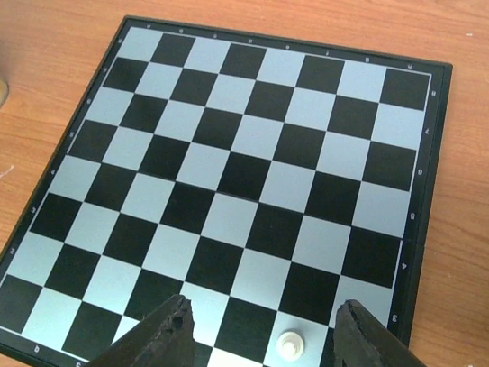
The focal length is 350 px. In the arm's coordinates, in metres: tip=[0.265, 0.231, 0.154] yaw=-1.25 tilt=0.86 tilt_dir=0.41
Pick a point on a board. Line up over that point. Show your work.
Board: pixel (243, 172)
Spot straight below the gripper: (293, 321)
Gap right in the image ≈ -0.031 m
Gap up in the image ≈ 0.100 m
Image right, in the arm's axes = (cos(yaw), sin(yaw)) = (cos(-1.25), sin(-1.25)) = (0.315, -0.949)
Image up, in the arm's axes = (-sin(yaw), cos(yaw)) = (0.949, 0.315)
Move = gap right × image right + gap up × image up = -0.031 × (0.315, -0.949) + 0.100 × (0.949, 0.315) = (0.085, 0.061) m
Goal = tip + move = (0.265, 0.231) + (0.085, 0.061) = (0.350, 0.292) m
Length of the move = √(0.085² + 0.061²) = 0.105 m
Lined up already (within 0.02 m)? 0.105 ≥ 0.02, so no
